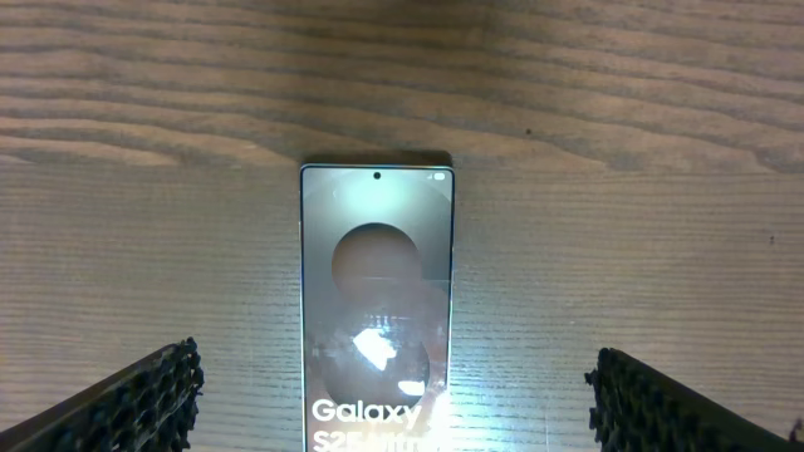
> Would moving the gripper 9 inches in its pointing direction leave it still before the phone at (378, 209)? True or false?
false
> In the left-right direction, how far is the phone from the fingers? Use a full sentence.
With respect to the gripper tips, the lateral displacement of the phone is 0.5 inches to the left.
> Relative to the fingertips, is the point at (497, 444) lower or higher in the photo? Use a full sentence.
The point at (497, 444) is lower in the photo.
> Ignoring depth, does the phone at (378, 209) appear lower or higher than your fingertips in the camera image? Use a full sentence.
In the camera image, the phone at (378, 209) appears higher than the fingertips.
